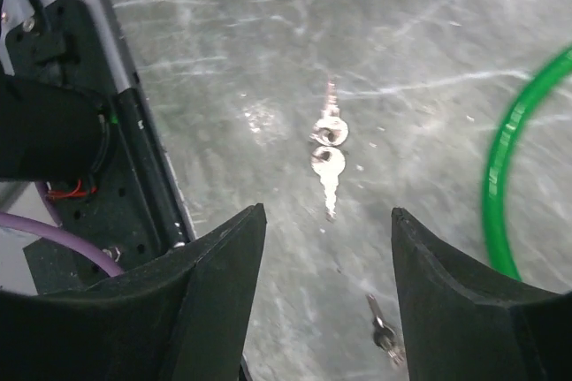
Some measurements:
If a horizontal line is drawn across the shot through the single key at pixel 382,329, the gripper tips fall above it.
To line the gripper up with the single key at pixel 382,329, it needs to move 30 millimetres right.
